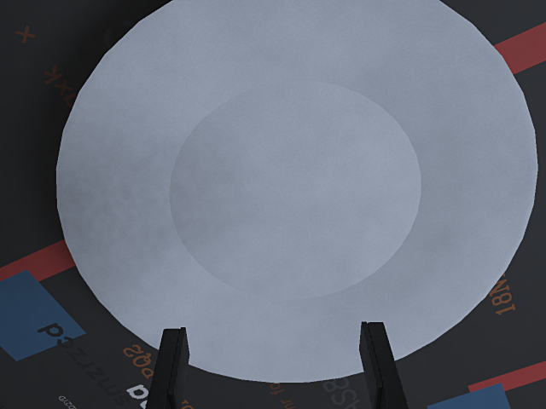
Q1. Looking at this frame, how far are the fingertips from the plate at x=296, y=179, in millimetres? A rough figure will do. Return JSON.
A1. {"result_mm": 80}

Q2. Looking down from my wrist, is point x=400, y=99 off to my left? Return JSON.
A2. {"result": false}

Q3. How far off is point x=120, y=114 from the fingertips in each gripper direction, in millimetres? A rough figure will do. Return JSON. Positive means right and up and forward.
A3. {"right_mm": -56, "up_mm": 49, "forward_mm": 66}

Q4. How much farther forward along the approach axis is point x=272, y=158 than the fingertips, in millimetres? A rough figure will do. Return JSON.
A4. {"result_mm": 78}

